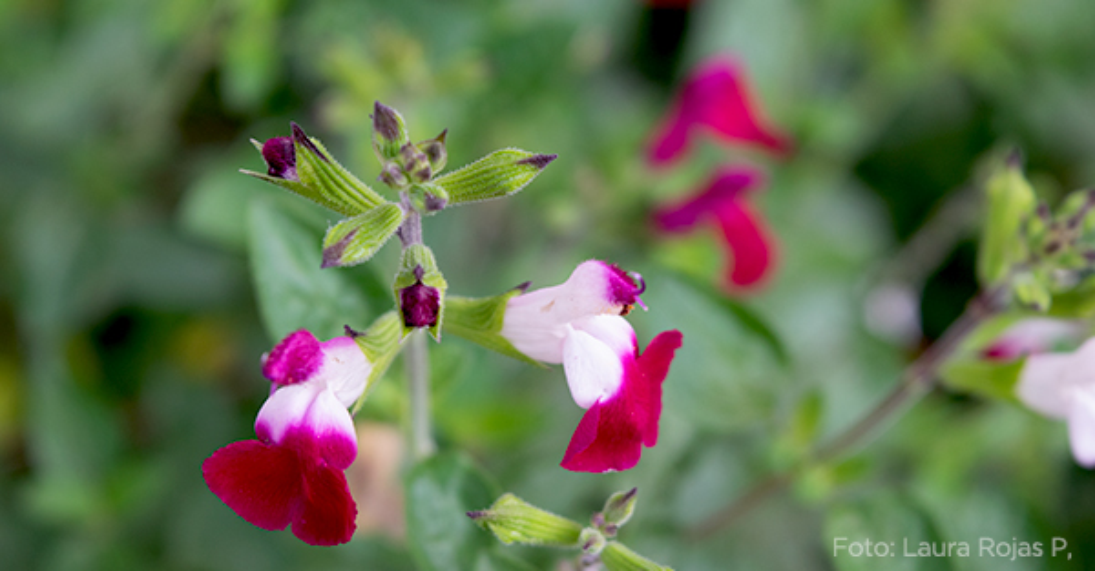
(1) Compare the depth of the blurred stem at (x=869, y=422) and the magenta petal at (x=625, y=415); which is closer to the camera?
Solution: The magenta petal.
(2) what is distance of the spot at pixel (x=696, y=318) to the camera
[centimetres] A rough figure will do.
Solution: 18 centimeters.
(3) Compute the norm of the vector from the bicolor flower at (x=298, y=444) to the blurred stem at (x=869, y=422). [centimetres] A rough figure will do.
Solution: 9 centimeters.
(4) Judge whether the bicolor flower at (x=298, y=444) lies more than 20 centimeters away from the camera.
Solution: Nope.
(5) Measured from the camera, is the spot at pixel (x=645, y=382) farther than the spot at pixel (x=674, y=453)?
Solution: Nope.
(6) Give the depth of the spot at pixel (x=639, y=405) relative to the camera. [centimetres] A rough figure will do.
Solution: 13 centimeters.
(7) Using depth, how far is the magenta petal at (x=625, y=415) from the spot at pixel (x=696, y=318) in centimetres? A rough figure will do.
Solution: 5 centimeters.
